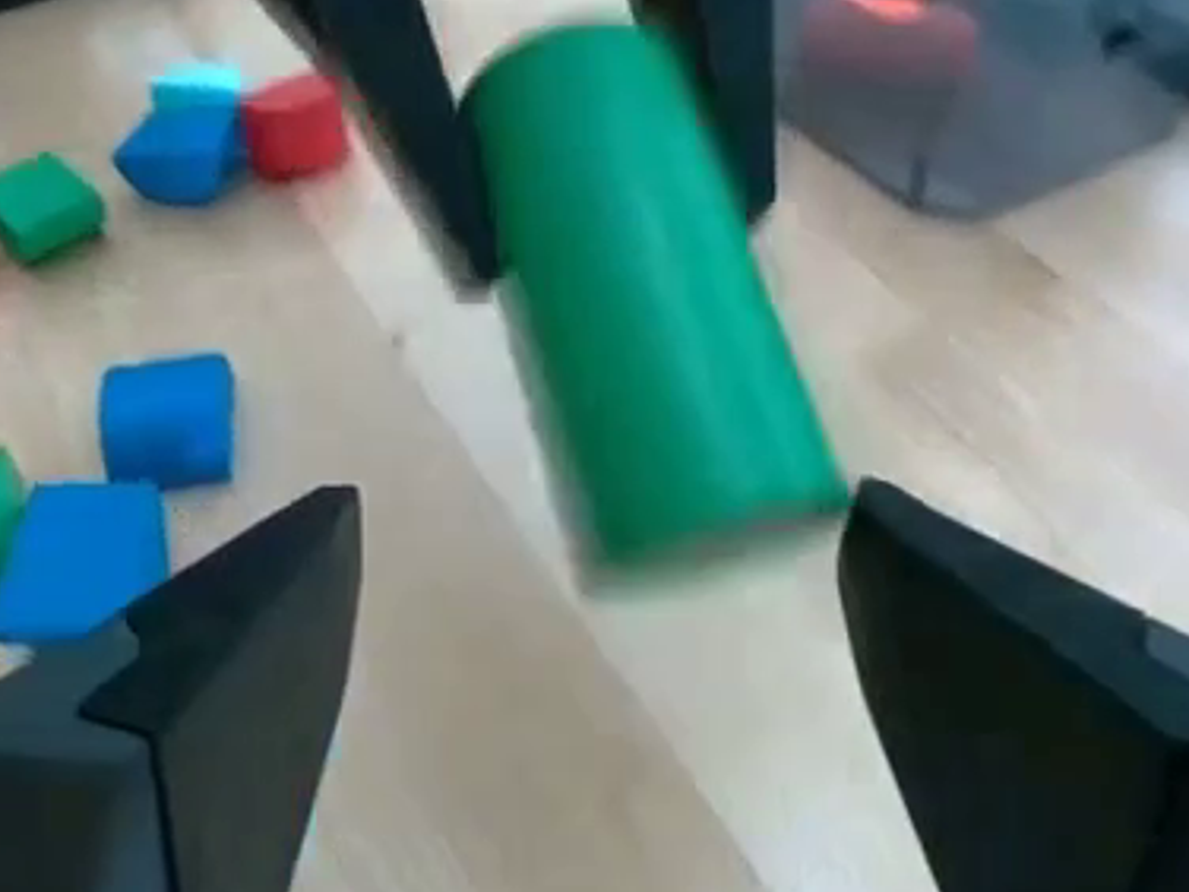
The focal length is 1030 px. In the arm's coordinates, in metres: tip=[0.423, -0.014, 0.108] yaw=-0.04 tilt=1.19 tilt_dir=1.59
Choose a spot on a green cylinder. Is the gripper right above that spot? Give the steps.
Green cylinder: at (687, 434)
Where the gripper would land: (600, 519)
Gap right in the picture ≈ 0.010 m
Gap up in the picture ≈ 0.002 m
Picture right, in the arm's axes = (cos(yaw), sin(yaw)) = (cos(-0.04), sin(-0.04)) = (0.999, -0.040)
Picture up, in the arm's axes = (-sin(yaw), cos(yaw)) = (0.040, 0.999)
Move = gap right * picture right + gap up * picture up = 0.010 * (0.999, -0.040) + 0.002 * (0.040, 0.999) = (0.010, 0.002) m
New position = tip + move = (0.423, -0.014) + (0.010, 0.002) = (0.433, -0.012) m
Length of the move = sqrt(0.010^2 + 0.002^2) = 0.010 m
Lined up (within 0.02 m)? 0.010 < 0.02, so yes
